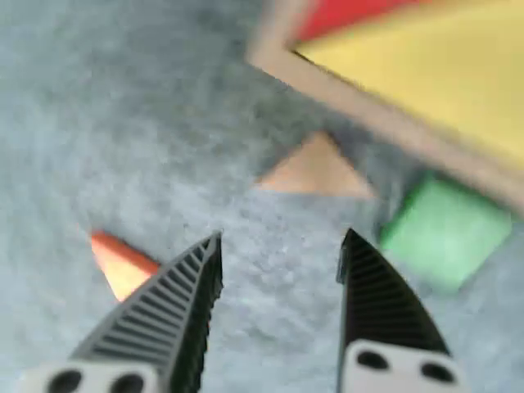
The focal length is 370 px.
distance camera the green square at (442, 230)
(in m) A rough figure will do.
0.14 m.
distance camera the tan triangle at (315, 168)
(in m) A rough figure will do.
0.15 m.
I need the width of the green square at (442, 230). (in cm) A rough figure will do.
4 cm.
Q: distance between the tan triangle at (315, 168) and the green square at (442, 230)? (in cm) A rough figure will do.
5 cm.
